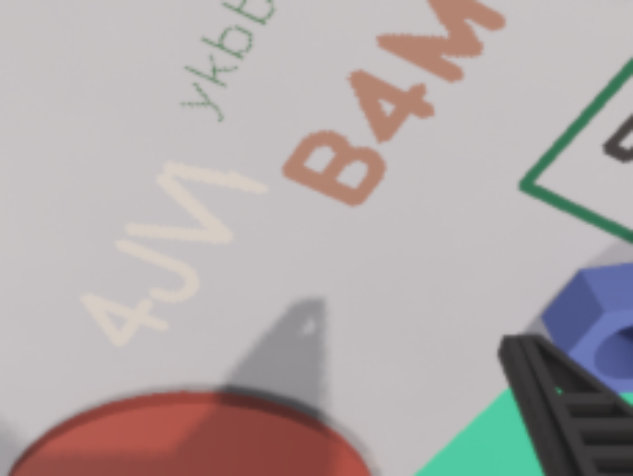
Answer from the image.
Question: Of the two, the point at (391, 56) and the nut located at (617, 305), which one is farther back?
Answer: Seen from the camera, of the point at (391, 56) and the nut located at (617, 305) the further one is the nut located at (617, 305).

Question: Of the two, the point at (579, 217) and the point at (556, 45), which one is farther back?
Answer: Seen from the camera, of the point at (579, 217) and the point at (556, 45) the further one is the point at (579, 217).

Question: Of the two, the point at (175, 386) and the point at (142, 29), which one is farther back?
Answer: Seen from the camera, of the point at (175, 386) and the point at (142, 29) the further one is the point at (175, 386).

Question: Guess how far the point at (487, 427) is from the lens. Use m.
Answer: Looking through the camera, the point at (487, 427) is about 0.236 m away.

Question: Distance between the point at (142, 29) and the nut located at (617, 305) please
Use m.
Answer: A string stretched from the point at (142, 29) to the nut located at (617, 305) would measure 0.111 m.

